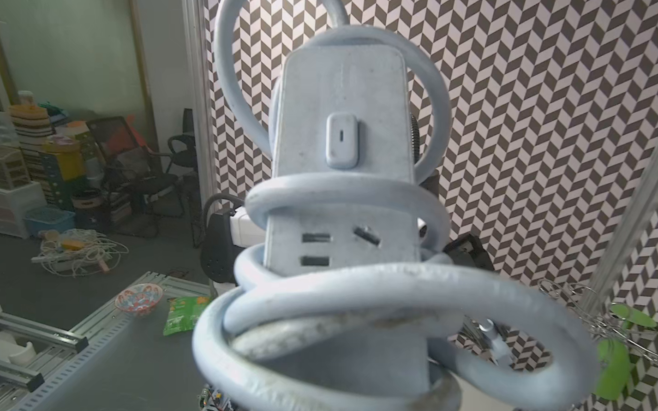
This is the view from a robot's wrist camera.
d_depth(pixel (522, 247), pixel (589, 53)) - 14 centimeters
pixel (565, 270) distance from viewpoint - 73 centimeters
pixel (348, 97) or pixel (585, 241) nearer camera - pixel (348, 97)
